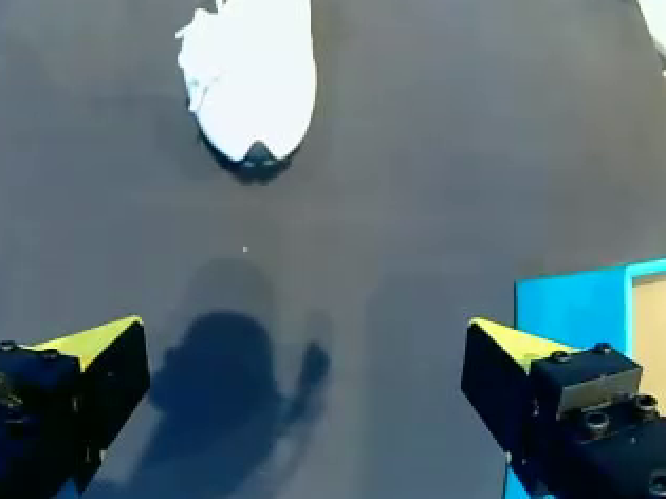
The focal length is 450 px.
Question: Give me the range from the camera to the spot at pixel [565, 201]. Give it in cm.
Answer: Roughly 41.8 cm.

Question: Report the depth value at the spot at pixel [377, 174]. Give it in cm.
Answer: Roughly 37.7 cm.

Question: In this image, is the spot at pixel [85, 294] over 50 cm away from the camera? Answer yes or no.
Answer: No.

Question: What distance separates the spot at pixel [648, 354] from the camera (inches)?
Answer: Roughly 16.6 in.

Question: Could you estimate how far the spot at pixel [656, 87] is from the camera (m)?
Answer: Roughly 0.480 m.

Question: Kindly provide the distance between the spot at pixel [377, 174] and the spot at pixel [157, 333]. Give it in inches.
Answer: Roughly 8.8 in.

